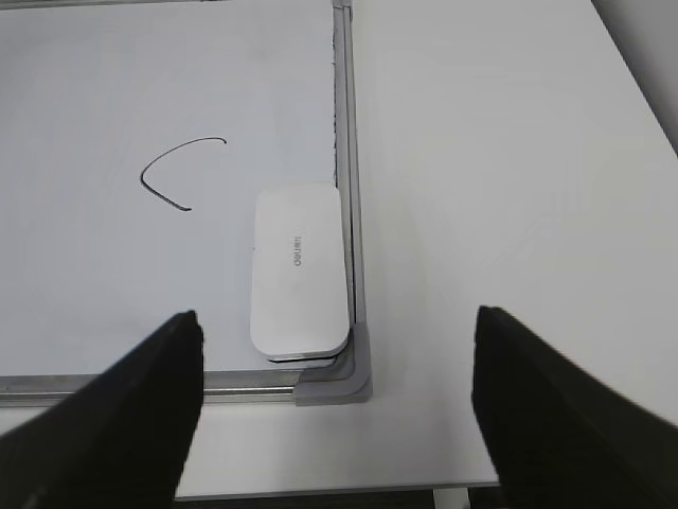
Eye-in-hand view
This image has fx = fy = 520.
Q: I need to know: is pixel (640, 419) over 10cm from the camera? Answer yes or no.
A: no
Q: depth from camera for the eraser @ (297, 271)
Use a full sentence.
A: The camera sees the eraser @ (297, 271) at a depth of 0.342m.
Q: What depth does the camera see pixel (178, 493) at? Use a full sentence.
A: The distance between the lens and pixel (178, 493) is 0.298m.
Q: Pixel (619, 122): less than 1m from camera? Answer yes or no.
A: yes
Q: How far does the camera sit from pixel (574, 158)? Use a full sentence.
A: The camera sees pixel (574, 158) at a depth of 0.428m.
